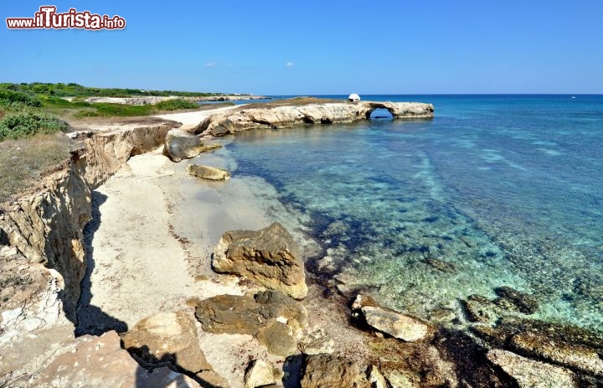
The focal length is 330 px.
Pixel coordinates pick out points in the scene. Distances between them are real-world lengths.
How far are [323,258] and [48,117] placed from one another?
2063 cm

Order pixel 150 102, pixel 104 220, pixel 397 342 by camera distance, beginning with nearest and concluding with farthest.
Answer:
pixel 397 342, pixel 104 220, pixel 150 102

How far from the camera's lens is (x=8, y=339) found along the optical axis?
4.87 m

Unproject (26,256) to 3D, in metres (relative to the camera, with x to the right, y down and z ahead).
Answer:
(-6.01, 1.37, 7.18)

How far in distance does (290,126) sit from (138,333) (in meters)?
48.7

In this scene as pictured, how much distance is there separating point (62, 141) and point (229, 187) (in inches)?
358

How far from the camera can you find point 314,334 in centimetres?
859

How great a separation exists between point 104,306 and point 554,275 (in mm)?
14304

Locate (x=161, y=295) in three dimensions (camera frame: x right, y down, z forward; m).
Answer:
(-4.15, 3.00, 9.72)

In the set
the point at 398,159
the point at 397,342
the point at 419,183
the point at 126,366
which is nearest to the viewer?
the point at 126,366

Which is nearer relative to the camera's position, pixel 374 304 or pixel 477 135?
pixel 374 304

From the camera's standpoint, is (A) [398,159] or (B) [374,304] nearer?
(B) [374,304]

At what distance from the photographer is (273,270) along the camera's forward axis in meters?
10.5

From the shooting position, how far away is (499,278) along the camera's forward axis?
11250 mm

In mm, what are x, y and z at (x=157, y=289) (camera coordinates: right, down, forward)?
(-4355, 2895, 9969)

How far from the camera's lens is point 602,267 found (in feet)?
38.7

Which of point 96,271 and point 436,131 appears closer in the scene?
point 96,271

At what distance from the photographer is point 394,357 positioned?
7.99 meters

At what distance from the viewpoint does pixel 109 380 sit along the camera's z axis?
4.37 metres

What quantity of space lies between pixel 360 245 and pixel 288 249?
446cm

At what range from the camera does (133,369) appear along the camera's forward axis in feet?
15.1

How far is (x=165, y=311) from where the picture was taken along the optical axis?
9.02 m

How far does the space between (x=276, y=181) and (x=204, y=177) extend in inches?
194
